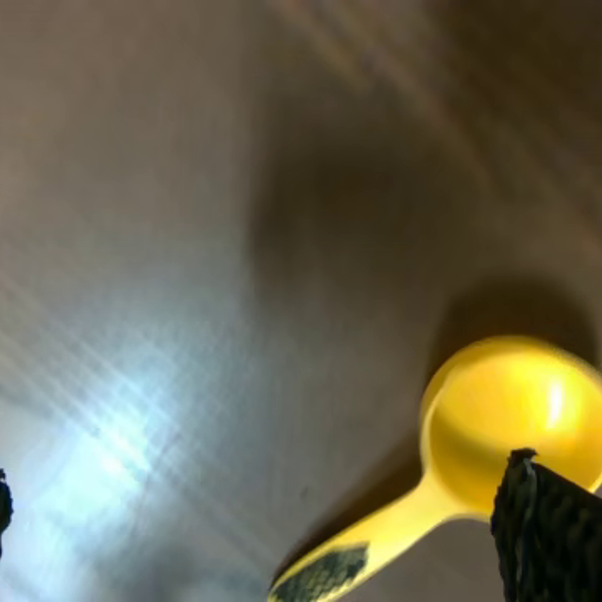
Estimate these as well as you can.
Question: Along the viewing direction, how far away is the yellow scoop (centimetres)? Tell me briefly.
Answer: 21.0 cm from the camera.

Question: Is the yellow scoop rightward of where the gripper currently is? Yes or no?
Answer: yes

